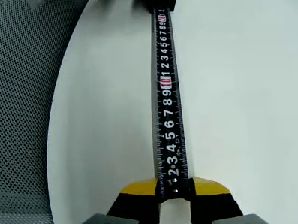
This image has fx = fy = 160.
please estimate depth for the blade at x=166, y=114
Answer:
Approximately 0.13 m.
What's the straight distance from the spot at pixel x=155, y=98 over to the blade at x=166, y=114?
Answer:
It's about 0.02 m.
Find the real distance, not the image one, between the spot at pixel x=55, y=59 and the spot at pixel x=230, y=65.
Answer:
Roughly 0.25 m in a straight line.
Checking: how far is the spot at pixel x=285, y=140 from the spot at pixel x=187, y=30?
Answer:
About 0.17 m.
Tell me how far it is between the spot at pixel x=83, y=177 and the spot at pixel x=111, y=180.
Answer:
Looks like 0.03 m.
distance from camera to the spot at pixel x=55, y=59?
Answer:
0.22 m.
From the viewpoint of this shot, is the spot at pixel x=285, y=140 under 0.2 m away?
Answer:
yes
